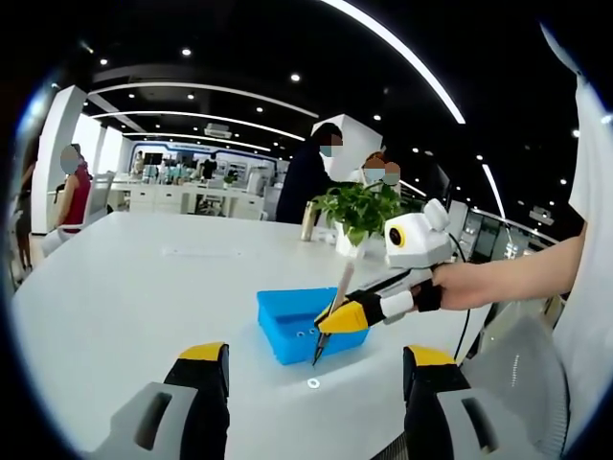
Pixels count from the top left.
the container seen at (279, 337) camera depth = 9.1 inches.
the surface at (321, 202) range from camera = 32.3 inches.
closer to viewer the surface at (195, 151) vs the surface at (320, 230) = The surface at (320, 230).
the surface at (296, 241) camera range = 34.6 inches.
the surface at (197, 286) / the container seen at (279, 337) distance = 9.6 inches.
